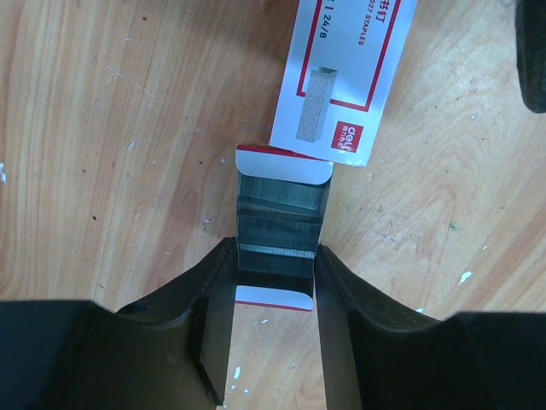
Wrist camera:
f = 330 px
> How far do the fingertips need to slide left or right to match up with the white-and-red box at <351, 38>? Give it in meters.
right 0.025 m
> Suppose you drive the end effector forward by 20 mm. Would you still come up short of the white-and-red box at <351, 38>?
yes
